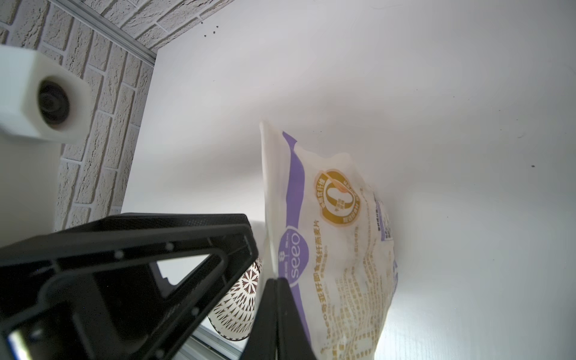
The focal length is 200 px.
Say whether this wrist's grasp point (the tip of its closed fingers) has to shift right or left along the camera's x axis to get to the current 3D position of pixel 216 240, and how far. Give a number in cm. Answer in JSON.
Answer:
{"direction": "left", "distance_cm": 3.1}

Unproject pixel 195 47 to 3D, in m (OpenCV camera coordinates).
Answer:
(-0.252, -0.363, 0.606)

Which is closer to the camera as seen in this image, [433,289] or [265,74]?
[433,289]

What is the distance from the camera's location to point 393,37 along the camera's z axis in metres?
0.296

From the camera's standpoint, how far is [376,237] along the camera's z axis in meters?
0.184

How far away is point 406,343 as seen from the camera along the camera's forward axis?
219mm

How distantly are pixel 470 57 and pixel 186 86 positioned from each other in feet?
2.028

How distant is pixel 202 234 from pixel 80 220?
0.750 m

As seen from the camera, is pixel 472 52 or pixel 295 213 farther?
pixel 472 52

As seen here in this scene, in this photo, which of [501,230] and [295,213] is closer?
[295,213]

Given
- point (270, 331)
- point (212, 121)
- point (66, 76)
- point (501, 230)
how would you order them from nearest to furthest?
1. point (270, 331)
2. point (66, 76)
3. point (501, 230)
4. point (212, 121)

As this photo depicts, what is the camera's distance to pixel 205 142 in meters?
0.482

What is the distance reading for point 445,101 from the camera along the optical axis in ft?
0.805

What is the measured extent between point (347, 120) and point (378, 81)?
6.6 centimetres

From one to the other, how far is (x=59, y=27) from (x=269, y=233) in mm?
868

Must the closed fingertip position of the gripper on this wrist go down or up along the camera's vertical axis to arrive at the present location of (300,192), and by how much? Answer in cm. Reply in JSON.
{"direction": "up", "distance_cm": 4.1}

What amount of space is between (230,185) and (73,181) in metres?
0.523

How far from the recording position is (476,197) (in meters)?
0.213

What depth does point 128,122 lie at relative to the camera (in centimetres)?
70.3

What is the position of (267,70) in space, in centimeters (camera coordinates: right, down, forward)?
(-2.6, -20.7, 42.2)

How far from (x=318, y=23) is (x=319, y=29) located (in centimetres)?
1.2

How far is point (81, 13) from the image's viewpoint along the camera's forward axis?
579mm

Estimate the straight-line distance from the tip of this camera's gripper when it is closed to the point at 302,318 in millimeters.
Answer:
22

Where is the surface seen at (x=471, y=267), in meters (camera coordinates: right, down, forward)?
(0.194, 0.085, 0.204)

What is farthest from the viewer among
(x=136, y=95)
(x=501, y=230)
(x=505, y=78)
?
(x=136, y=95)

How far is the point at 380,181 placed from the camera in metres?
0.265

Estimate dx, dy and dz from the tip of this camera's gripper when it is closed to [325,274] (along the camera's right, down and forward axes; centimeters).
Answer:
(2.9, 0.7, 3.4)
